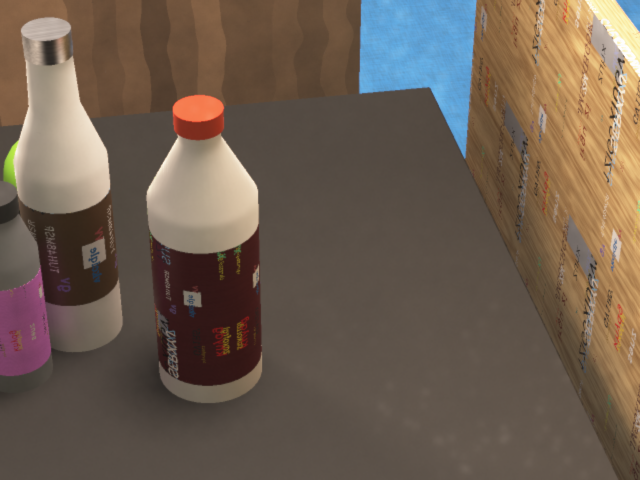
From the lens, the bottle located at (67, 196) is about 97.0 cm away.
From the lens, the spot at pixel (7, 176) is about 113.8 cm away.
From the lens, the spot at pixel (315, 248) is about 114.2 cm away.
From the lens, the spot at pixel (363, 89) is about 319.6 cm away.
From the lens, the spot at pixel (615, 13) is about 102.2 cm away.
